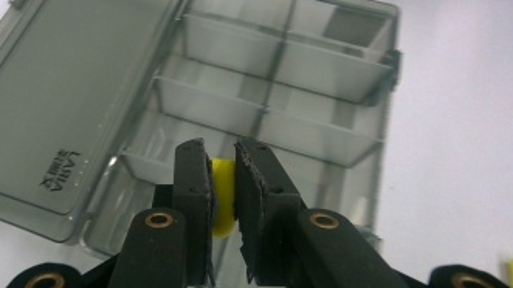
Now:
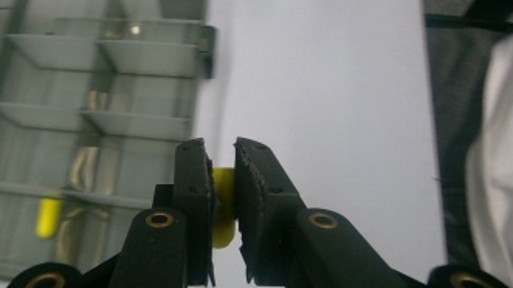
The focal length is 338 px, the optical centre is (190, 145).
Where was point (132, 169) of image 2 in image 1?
hidden
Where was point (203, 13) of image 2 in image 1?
[391, 37]
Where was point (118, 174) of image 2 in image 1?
hidden
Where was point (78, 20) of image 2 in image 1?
[235, 20]
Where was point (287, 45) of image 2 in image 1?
[451, 90]
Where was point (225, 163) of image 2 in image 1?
[382, 197]
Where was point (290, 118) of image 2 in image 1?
[455, 164]
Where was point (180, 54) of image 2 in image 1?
[363, 73]
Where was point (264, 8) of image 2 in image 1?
[426, 48]
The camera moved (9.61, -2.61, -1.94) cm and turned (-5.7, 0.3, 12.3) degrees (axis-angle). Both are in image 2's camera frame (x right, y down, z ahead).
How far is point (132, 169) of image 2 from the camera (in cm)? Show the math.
Same point in image 1: hidden, so can't triangulate
Estimated depth ~ 22.9 cm
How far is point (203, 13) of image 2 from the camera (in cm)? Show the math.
Same point in image 1: (391, 37)
Lens distortion: small
With the camera's turn undone = (391, 37) rotated by (5.7, -0.3, -12.3) degrees = (365, -43)
Disparity in x = 365 - 203 = 162 px
Pixels from centre = 365 - 190 = 175 px
Depth = (focal length * move right - pixels from centre * move ahead) / disparity = (338 * 9.61 - 175 * (-1.94)) / 162 = (3248.18 - (-339.5)) / 162 = 3587.68 / 162 = 22.1 cm
